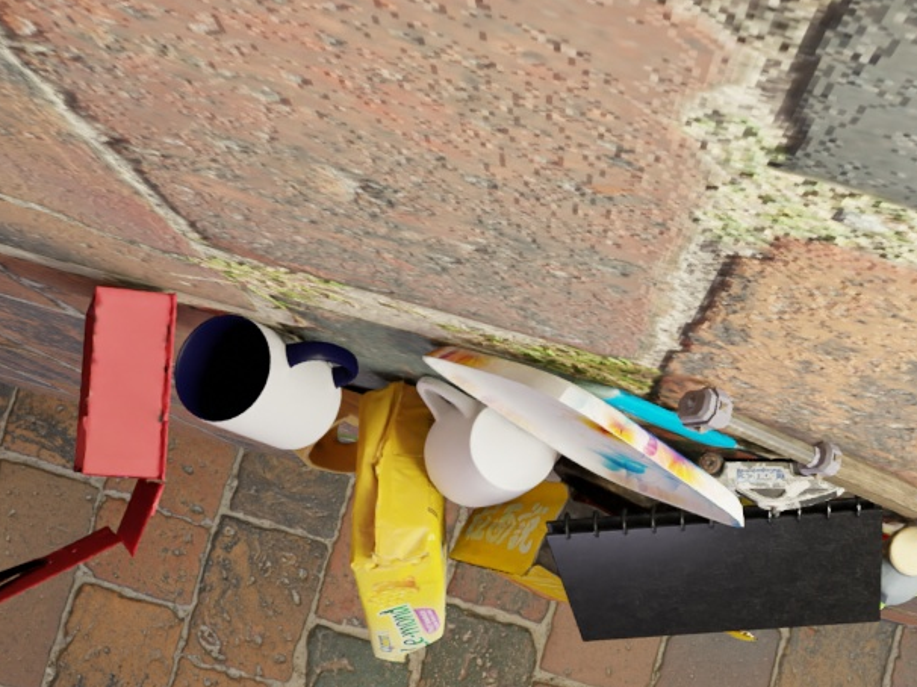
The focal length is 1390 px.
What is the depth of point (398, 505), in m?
1.116
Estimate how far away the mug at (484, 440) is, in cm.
103.1
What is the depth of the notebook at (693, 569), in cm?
101.0
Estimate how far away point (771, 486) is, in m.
0.897
